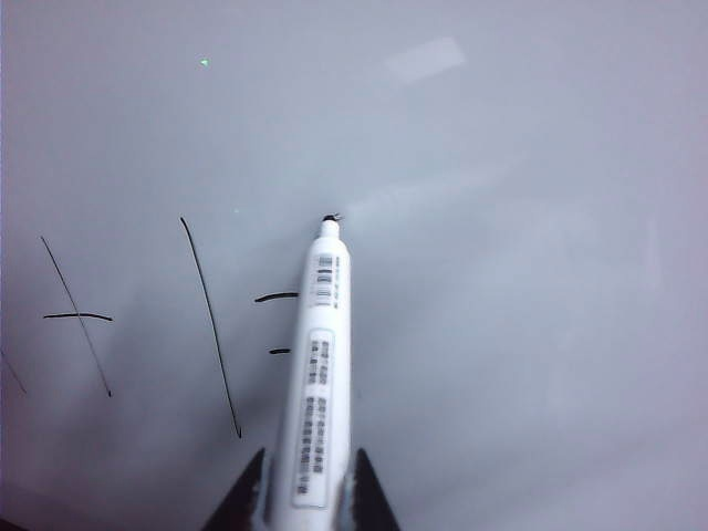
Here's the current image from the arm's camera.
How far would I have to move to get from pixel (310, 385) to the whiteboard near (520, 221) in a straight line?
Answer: 0.083 metres
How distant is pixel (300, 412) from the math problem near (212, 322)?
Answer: 0.146 metres
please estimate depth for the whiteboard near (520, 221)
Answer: 0.152 metres
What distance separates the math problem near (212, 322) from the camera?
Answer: 0.236 metres
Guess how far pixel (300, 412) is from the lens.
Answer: 0.102 metres
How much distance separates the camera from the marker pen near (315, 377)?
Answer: 0.110 metres
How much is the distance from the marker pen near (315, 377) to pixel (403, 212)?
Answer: 0.075 metres
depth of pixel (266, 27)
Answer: 0.159 metres
